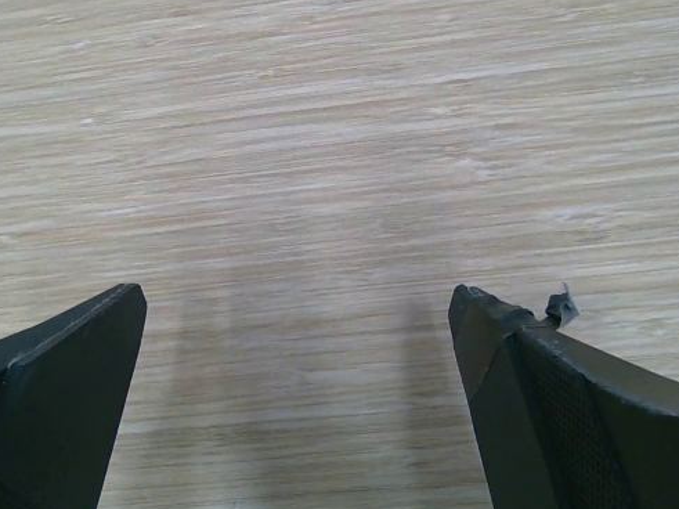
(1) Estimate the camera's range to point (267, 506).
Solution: 16.4 centimetres
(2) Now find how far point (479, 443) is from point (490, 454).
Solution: 0.8 centimetres
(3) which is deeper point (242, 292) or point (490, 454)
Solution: Point (242, 292)
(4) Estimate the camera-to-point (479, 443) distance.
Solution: 13.5 centimetres
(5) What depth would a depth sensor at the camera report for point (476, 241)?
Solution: 19.1 centimetres
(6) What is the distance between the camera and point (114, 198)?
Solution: 20.3 centimetres
